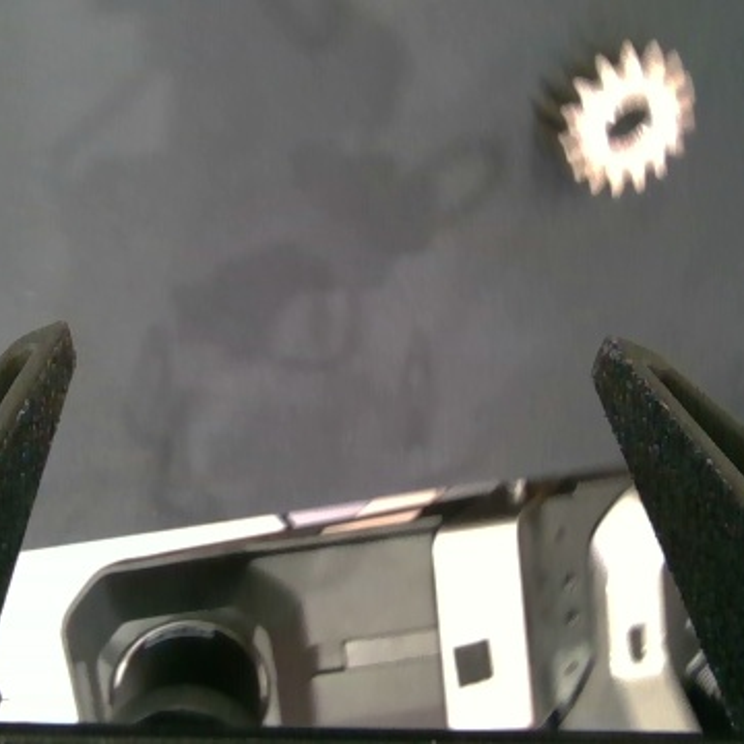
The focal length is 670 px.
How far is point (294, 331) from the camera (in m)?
0.27
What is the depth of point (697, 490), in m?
0.09
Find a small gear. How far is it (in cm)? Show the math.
Position in the image: (625, 116)
Edge pixels: (562, 152), (691, 87)
Apparent size = √((691 − 562)² + (152 − 87)²) = 144 px
True size ≈ 4.3 cm
Distance from the camera = focal length × true size ÷ apparent size = 670 × 4.3 ÷ 144 = 20.0 cm
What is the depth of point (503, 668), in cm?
41.7
